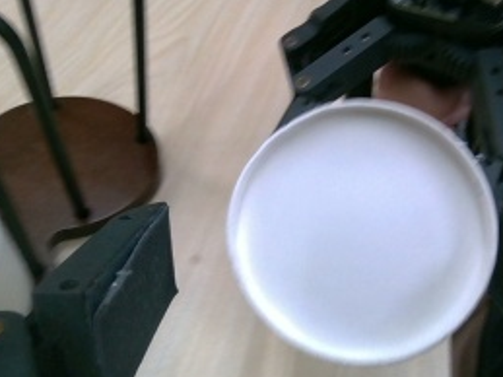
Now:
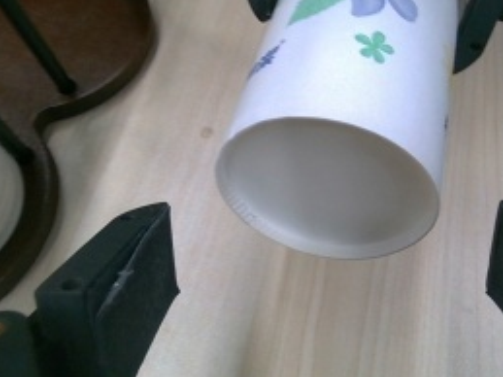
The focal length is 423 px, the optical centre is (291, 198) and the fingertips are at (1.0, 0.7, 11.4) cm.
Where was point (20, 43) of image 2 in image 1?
[49, 171]
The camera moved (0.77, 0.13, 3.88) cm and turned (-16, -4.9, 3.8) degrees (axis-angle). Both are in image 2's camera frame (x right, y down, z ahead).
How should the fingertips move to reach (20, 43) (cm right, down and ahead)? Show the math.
Match in image 1: (49, 171)
Lens distortion: small
With the camera's turn undone = (49, 171) rotated by (16, 4.9, -3.8) degrees = (79, 67)
Shift in x = 79 − 20 = 59 px
Pixels from centre = 79 − 291 = -212 px
Depth = (focal length × move right − pixels from centre × move ahead) / shift = (423 × 0.77 − (-212) × 3.88) / 59 = (325.71 − (-822.56)) / 59 = 1148.27 / 59 = 19.5 cm
Right of the camera ≈ -12.7 cm
Down from the camera ≈ -7.2 cm
Offset = (right, down, depth) − fingertips = (-12.7, -7.2, 19.5) − (1.0, 0.7, 11.4) = (-13.7, -7.9, 8.1) cm
Between the fingers? no
